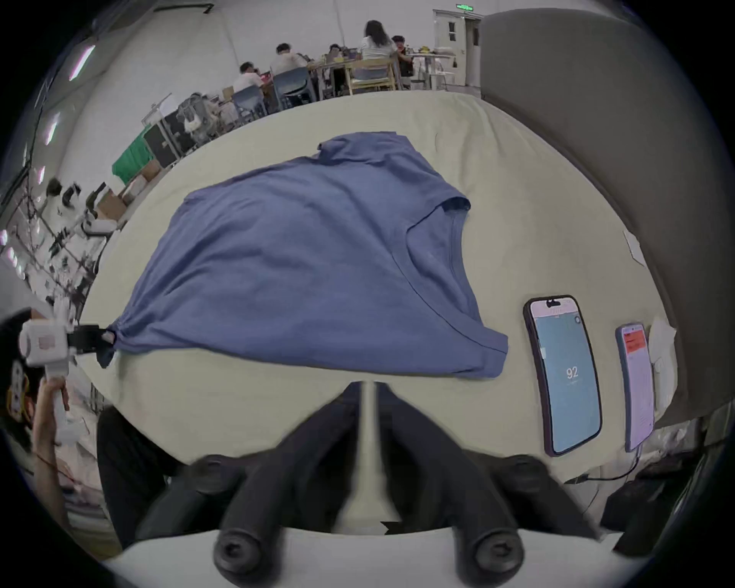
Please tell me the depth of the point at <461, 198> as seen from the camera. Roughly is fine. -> Looks like 27 centimeters.
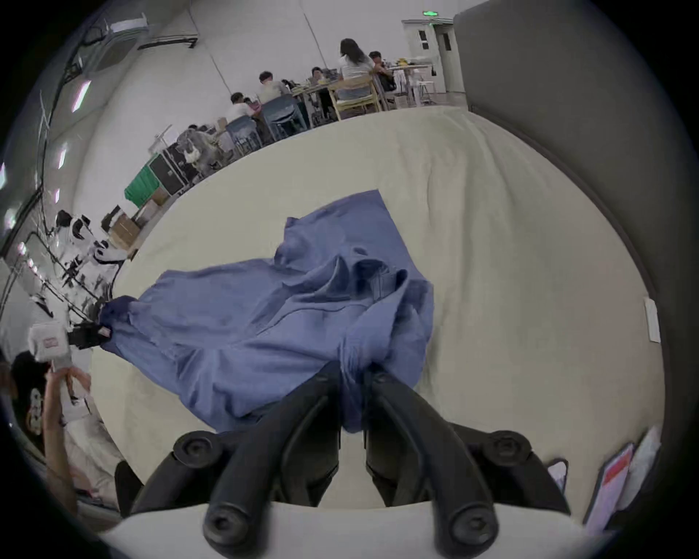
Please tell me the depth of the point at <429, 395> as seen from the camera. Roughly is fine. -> Looks like 17 centimeters.
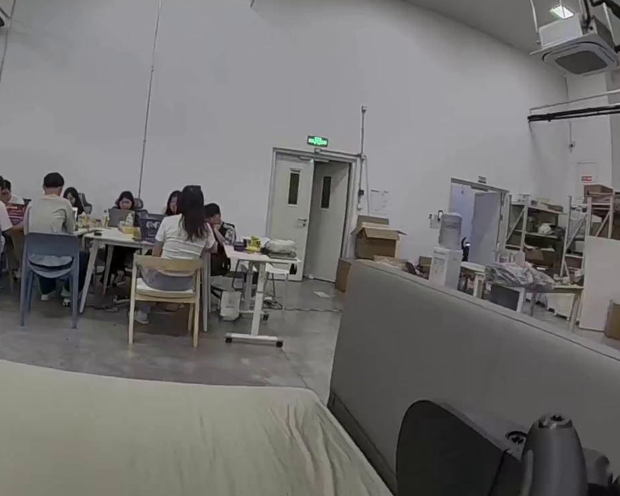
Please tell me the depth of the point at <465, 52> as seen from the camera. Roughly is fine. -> Looks like 744 centimeters.
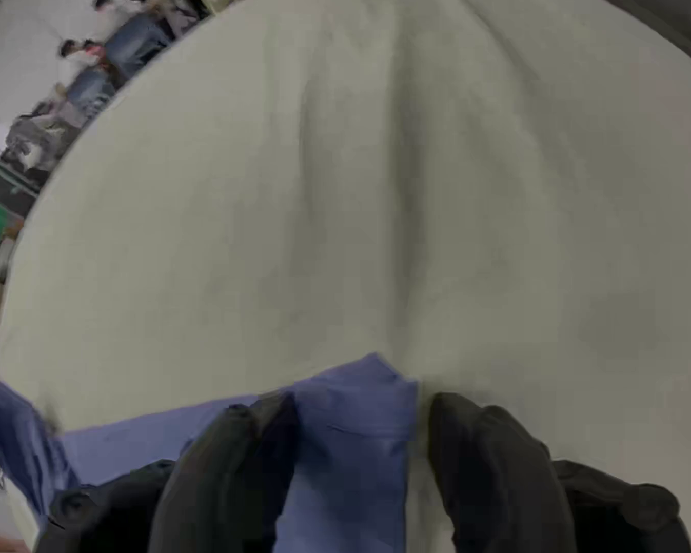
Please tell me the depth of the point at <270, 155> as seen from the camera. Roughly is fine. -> Looks like 17 centimeters.
